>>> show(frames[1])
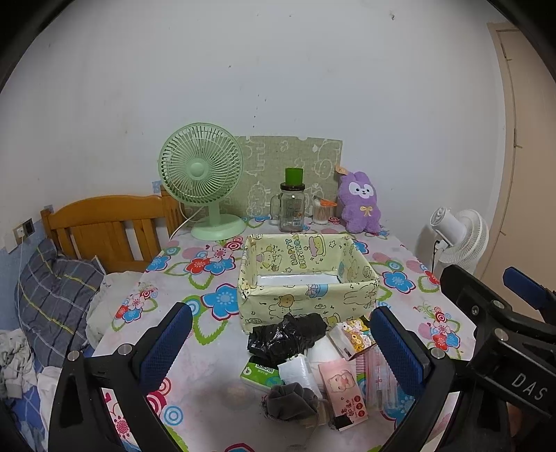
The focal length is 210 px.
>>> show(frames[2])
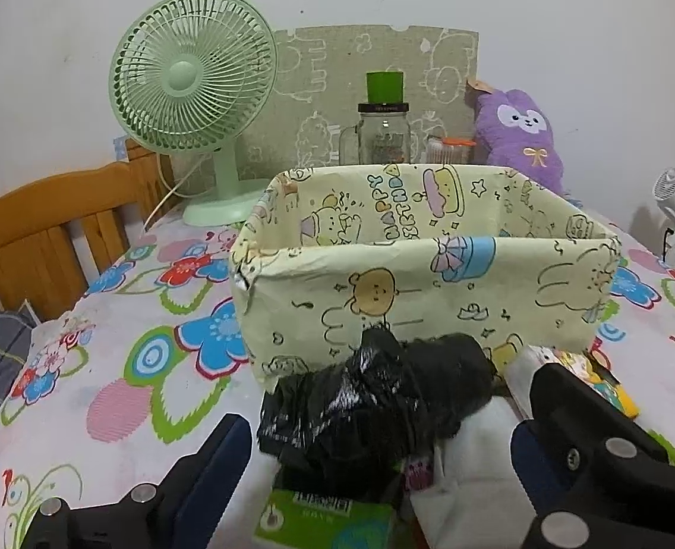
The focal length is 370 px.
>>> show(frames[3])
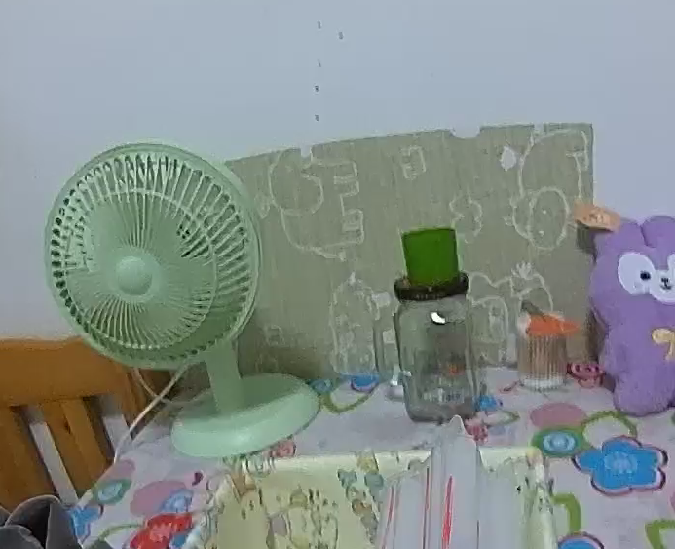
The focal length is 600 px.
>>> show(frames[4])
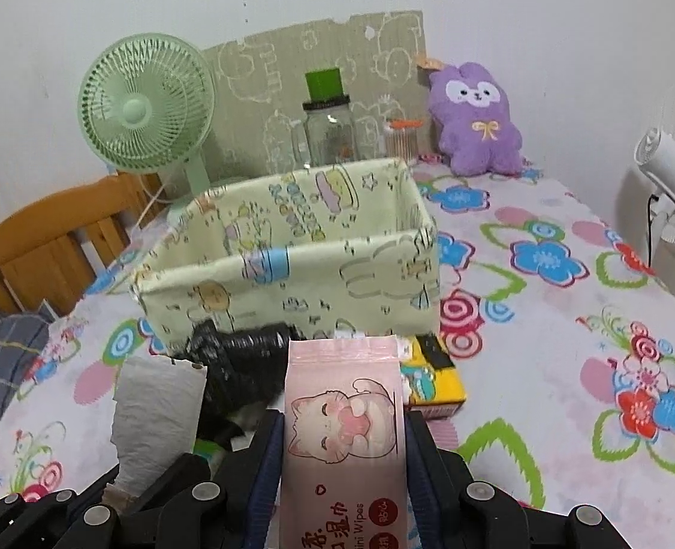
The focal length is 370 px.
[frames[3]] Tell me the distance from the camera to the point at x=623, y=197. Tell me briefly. The camera is 617 millimetres from the point at x=623, y=197.
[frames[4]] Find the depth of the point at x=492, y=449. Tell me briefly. 175 millimetres from the camera.
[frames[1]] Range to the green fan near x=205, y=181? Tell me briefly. That's 469 millimetres.
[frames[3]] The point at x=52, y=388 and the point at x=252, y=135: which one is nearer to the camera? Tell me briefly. Looks like the point at x=252, y=135.
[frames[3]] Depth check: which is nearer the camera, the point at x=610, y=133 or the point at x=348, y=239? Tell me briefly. The nearer one is the point at x=610, y=133.
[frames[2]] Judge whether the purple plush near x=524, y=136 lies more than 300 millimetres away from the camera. yes
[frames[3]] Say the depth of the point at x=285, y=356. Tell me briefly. Approximately 752 millimetres.
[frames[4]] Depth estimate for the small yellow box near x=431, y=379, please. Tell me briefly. Depth: 191 millimetres.
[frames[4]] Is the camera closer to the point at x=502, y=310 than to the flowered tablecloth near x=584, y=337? no
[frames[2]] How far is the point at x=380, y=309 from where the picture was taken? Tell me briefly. Around 157 millimetres.
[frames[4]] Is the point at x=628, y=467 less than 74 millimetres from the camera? no
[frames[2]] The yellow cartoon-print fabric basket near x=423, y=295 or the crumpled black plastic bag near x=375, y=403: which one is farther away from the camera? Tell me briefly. Probably the yellow cartoon-print fabric basket.
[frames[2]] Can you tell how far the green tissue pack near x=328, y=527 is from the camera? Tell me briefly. It's roughly 113 millimetres from the lens.
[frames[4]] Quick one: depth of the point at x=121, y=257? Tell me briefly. Roughly 525 millimetres.
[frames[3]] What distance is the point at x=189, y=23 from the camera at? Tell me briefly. 674 millimetres or so.
